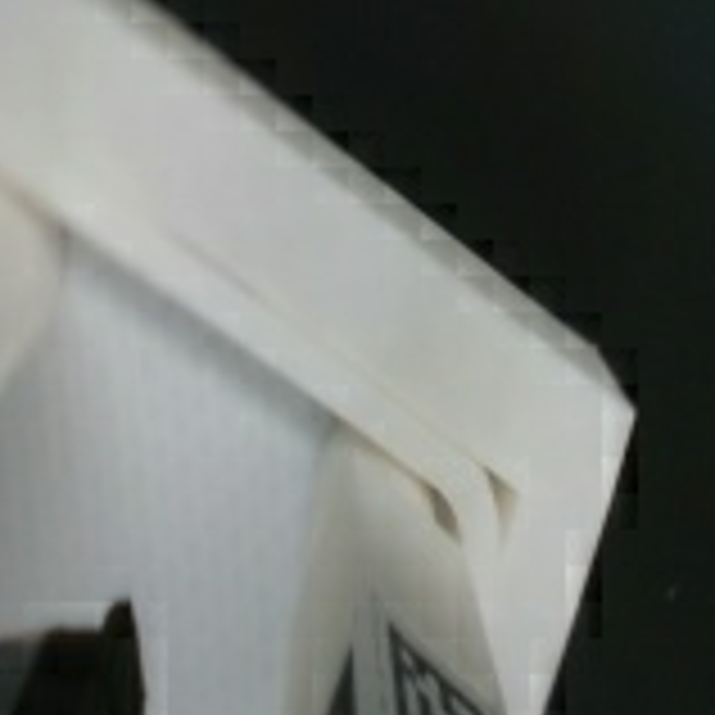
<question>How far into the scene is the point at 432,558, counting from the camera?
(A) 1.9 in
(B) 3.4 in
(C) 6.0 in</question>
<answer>(C)</answer>
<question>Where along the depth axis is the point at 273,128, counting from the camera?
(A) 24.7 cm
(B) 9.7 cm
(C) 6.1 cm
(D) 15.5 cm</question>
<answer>(D)</answer>
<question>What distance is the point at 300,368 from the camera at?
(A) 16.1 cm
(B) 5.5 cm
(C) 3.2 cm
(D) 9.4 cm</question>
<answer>(A)</answer>
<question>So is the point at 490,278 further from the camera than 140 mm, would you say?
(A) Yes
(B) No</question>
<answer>(A)</answer>
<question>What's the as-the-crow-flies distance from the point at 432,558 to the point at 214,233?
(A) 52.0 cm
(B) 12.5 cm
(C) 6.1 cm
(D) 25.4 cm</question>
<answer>(C)</answer>
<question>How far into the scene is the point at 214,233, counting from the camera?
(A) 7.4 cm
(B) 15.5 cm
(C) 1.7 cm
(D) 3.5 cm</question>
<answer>(B)</answer>
